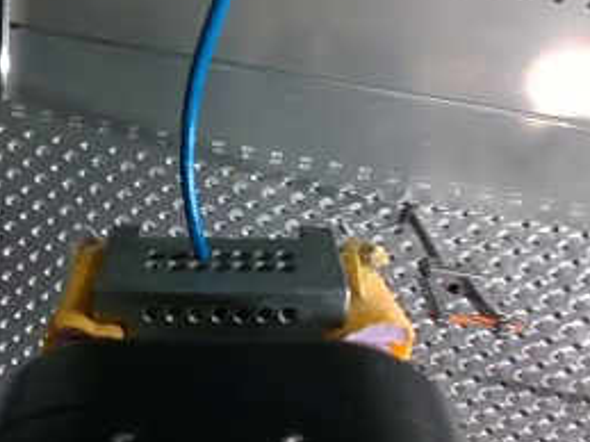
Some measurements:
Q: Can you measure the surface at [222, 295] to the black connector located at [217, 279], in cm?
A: I get 0.4 cm.
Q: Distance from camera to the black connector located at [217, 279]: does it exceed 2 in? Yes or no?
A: Yes
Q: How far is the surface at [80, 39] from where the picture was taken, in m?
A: 0.439 m or so.
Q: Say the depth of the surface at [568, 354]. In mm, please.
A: It's about 508 mm away.
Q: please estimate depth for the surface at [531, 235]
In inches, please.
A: 19.0 in.
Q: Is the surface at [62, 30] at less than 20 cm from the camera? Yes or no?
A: No
